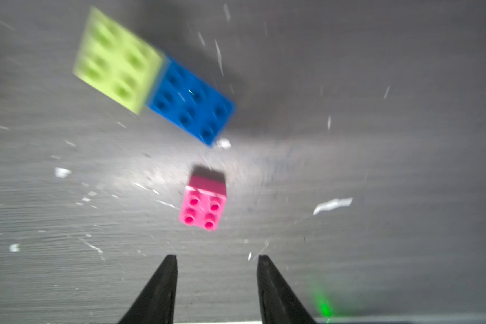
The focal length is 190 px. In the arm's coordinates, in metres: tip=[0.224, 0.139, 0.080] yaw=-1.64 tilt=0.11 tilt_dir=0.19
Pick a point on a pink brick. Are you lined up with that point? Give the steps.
Pink brick: pixel (204, 201)
Spot straight below the gripper: (224, 201)
Offset right in the picture ≈ -0.016 m
Offset up in the picture ≈ 0.000 m
Picture right, in the arm's axes = (cos(yaw), sin(yaw)) = (cos(-1.64), sin(-1.64)) = (-0.069, -0.998)
Picture up, in the arm's axes = (-sin(yaw), cos(yaw)) = (0.998, -0.069)
Move = offset right · picture right + offset up · picture up = -0.016 · (-0.069, -0.998) + 0.000 · (0.998, -0.069) = (0.001, 0.016) m
Goal = tip + move = (0.224, 0.139) + (0.001, 0.016) = (0.225, 0.155) m
Length of the move = √(0.001² + 0.016²) = 0.016 m
Lined up (within 0.02 m)? 0.016 < 0.02, so yes
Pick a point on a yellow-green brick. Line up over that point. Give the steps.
Yellow-green brick: pixel (119, 63)
Spot straight below the gripper: (224, 201)
Offset right in the picture ≈ -0.051 m
Offset up in the picture ≈ 0.087 m
Picture right, in the arm's axes = (cos(yaw), sin(yaw)) = (cos(-1.64), sin(-1.64)) = (-0.069, -0.998)
Picture up, in the arm's axes = (-sin(yaw), cos(yaw)) = (0.998, -0.069)
Move = offset right · picture right + offset up · picture up = -0.051 · (-0.069, -0.998) + 0.087 · (0.998, -0.069) = (0.090, 0.045) m
Goal = tip + move = (0.224, 0.139) + (0.090, 0.045) = (0.314, 0.184) m
Length of the move = √(0.090² + 0.045²) = 0.101 m
Lined up to begin with (within 0.02 m)? 0.101 ≥ 0.02, so no
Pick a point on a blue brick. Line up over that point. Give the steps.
Blue brick: pixel (185, 101)
Spot straight below the gripper: (224, 201)
Offset right in the picture ≈ -0.026 m
Offset up in the picture ≈ 0.068 m
Picture right, in the arm's axes = (cos(yaw), sin(yaw)) = (cos(-1.64), sin(-1.64)) = (-0.069, -0.998)
Picture up, in the arm's axes = (-sin(yaw), cos(yaw)) = (0.998, -0.069)
Move = offset right · picture right + offset up · picture up = -0.026 · (-0.069, -0.998) + 0.068 · (0.998, -0.069) = (0.070, 0.021) m
Goal = tip + move = (0.224, 0.139) + (0.070, 0.021) = (0.294, 0.160) m
Length of the move = √(0.070² + 0.021²) = 0.073 m
Lined up to begin with (within 0.02 m)? 0.073 ≥ 0.02, so no
